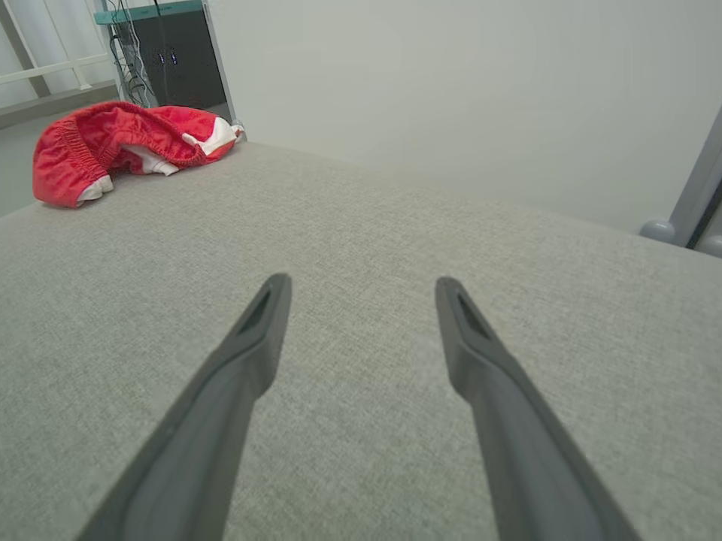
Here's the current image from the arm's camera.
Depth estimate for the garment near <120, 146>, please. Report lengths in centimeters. It's about 38.2 centimeters away.
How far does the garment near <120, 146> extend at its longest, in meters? around 0.211 meters
